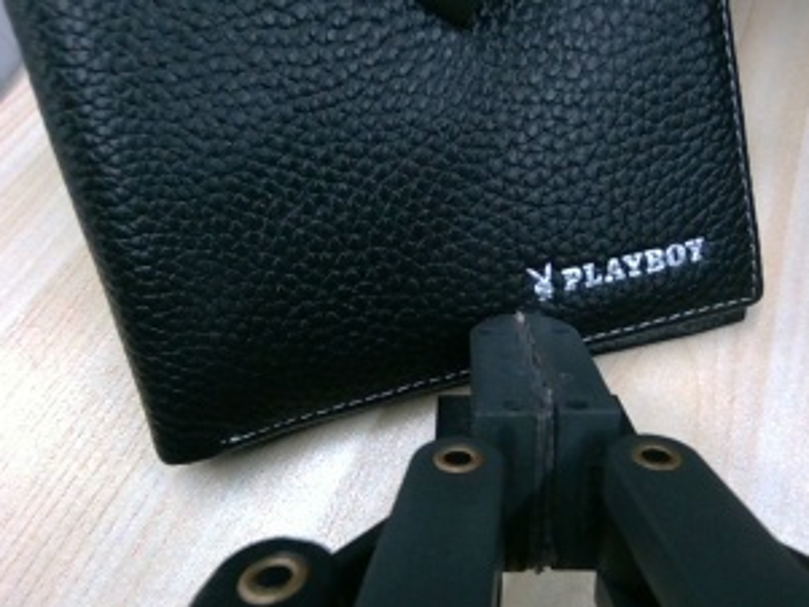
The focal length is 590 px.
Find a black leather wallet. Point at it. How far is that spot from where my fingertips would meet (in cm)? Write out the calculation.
Where the fingertips would meet: pixel (522, 361), depth ≈ 11.4 cm
Black leather wallet: pixel (366, 173), depth ≈ 8.8 cm
Ahead = object depth - fingertip depth = 8.8 - 11.4 = -2.6 cm
Right of the fingertips ≈ -2.6 cm
Down from the fingertips ≈ -3.0 cm
Straight-line distance = √(ahead² + right² + down²) = √((-2.6)² + (-2.6)² + (-3.0)²) = 4.7 cm
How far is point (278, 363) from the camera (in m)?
0.092
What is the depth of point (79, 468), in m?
0.112
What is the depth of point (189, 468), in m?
0.111
